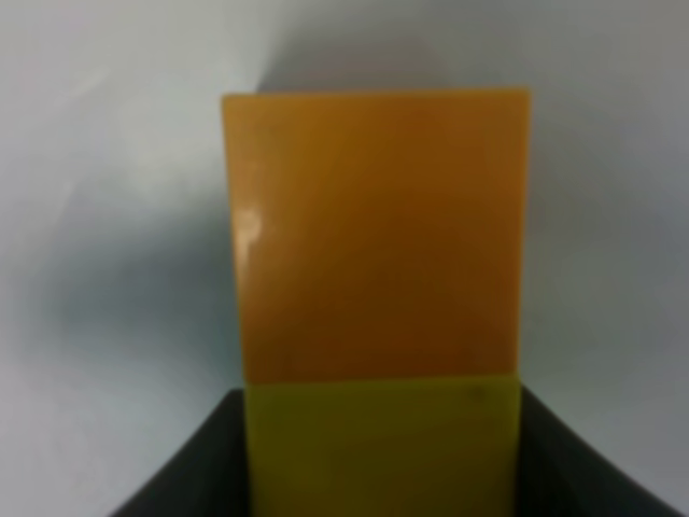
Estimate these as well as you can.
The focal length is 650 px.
Where along the depth axis is the spot at pixel <318, 232>, counting from the camera? Measure in millimetres. -> 100 mm
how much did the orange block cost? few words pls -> Can't tell from a photo
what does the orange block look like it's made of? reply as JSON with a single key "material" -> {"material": "plastic"}
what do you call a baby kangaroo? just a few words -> A joey
Does the orange block @ <377, 231> appear deeper in the image than the spot at pixel <125, 292>? (Y/N) -> N
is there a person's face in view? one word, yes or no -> No
Estimate depth: the spot at pixel <283, 17>. Measure in millimetres. -> 120 mm
